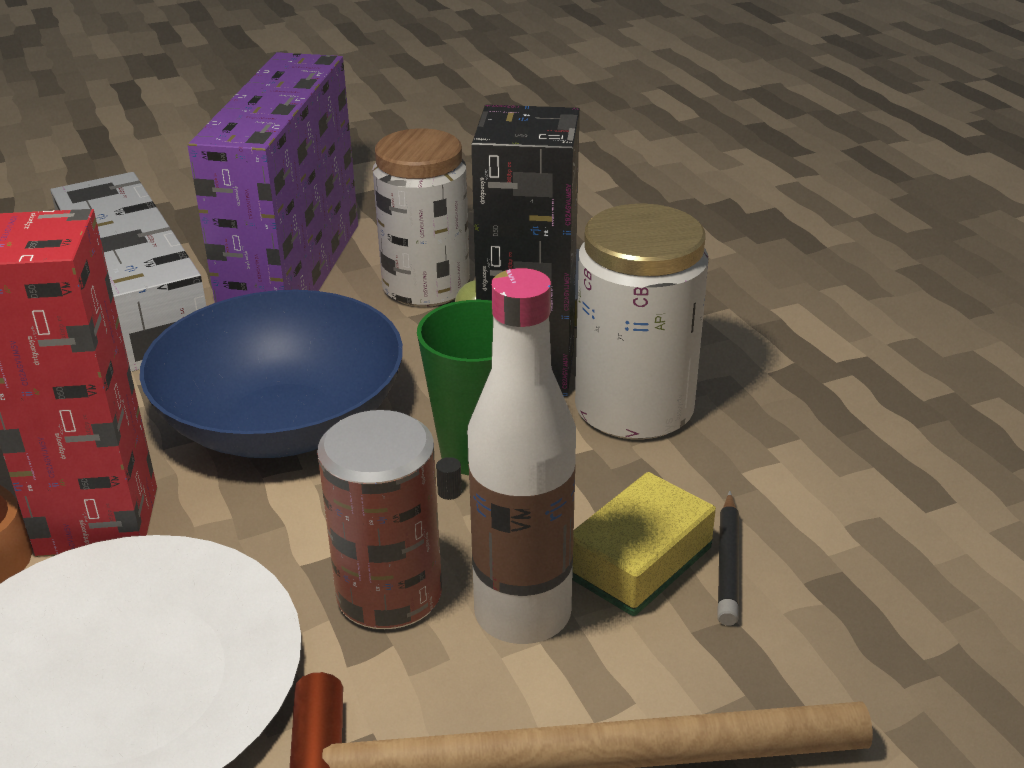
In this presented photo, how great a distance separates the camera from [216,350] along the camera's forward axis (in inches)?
37.06

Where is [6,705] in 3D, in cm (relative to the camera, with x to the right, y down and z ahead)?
(-28.5, 18.1, 68.4)

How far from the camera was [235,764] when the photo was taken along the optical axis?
2.146 feet

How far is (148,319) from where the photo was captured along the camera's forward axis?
0.95m

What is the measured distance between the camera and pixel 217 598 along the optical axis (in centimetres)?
74.4

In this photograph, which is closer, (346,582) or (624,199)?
(346,582)

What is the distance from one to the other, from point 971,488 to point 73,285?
59.9 centimetres

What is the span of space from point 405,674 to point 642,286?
0.969ft

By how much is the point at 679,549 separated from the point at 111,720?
34.6cm

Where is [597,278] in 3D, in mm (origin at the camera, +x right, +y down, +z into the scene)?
(58, -71, 820)

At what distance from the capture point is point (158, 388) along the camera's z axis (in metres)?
0.88

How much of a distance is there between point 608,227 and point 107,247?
1.394 feet

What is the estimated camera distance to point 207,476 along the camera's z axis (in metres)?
0.86

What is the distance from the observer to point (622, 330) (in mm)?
830

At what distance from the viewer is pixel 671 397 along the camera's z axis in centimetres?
86.5

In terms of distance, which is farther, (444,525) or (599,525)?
(444,525)

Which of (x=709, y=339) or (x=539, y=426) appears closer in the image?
(x=539, y=426)

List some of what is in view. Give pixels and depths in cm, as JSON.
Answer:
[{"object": "jar", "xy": [640, 319], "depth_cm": 82.1}, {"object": "sponge", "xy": [641, 542], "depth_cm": 74.3}]
